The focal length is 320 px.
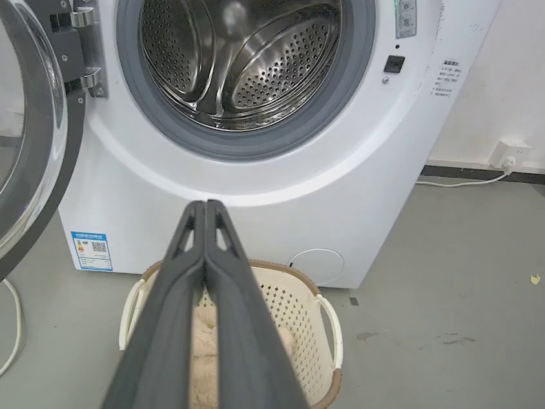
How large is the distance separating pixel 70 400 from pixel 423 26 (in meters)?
0.74

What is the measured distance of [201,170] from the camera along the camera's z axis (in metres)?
0.51

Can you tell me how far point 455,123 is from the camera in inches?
43.42

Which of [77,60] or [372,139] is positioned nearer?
[77,60]

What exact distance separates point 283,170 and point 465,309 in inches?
21.74

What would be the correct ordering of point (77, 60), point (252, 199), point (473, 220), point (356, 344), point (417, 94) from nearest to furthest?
point (77, 60), point (417, 94), point (252, 199), point (356, 344), point (473, 220)

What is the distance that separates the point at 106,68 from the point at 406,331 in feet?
2.40

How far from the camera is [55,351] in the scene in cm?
50.3

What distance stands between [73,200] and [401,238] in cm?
81.6

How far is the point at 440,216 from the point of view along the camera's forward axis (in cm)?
104.1

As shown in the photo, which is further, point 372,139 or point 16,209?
point 372,139

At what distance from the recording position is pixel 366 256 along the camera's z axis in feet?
2.15

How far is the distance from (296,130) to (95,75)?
0.30 meters

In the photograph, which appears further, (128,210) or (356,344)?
(356,344)

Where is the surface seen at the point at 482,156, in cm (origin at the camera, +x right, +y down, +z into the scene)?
(71.7, -16.9, 120.2)

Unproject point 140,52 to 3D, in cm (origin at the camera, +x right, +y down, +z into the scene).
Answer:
(-17.9, -20.9, 39.9)

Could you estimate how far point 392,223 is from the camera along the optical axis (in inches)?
23.78

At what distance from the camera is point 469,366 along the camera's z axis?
2.171 feet

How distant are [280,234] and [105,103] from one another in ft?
1.21

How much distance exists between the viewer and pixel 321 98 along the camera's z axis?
18.92 inches

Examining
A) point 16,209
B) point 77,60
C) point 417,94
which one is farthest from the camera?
point 417,94

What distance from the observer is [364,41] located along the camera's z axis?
1.392 feet

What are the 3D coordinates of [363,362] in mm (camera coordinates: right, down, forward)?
(164, 291, 626)
